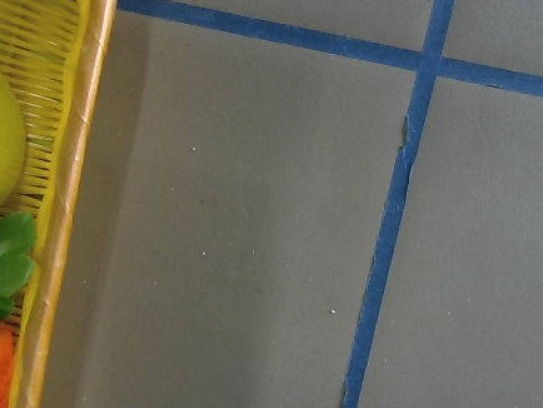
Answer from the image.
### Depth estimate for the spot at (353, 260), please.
12.2 inches.

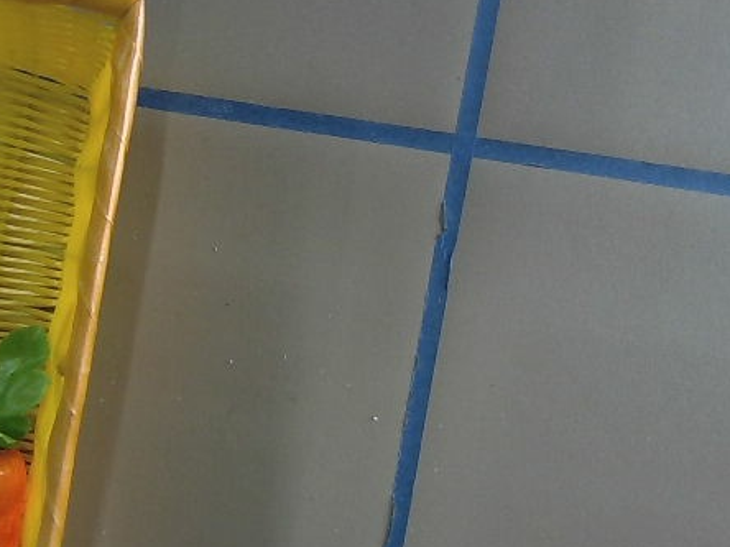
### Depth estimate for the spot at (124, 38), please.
12.1 inches.

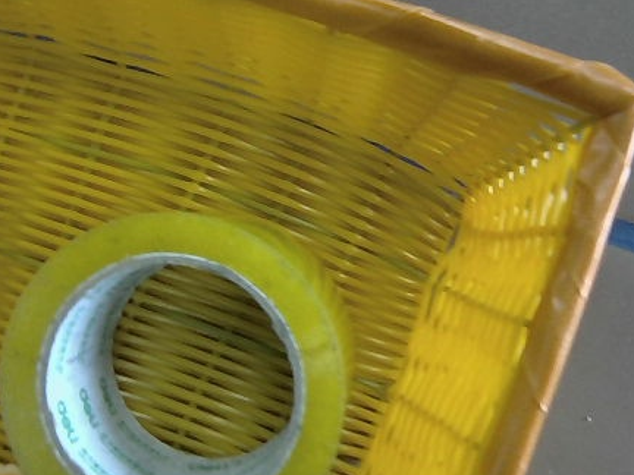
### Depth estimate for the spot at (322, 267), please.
9.6 inches.

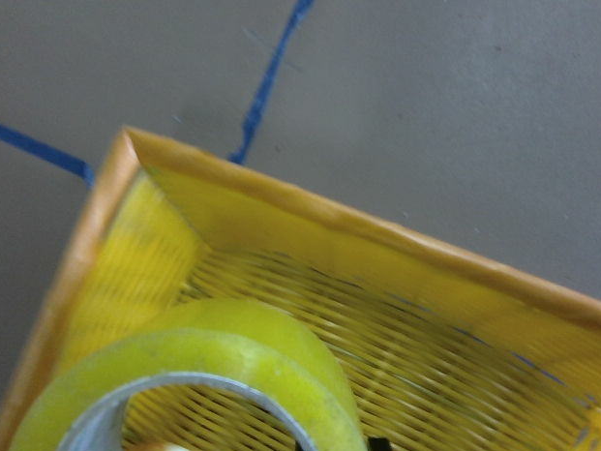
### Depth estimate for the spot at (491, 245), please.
9.5 inches.

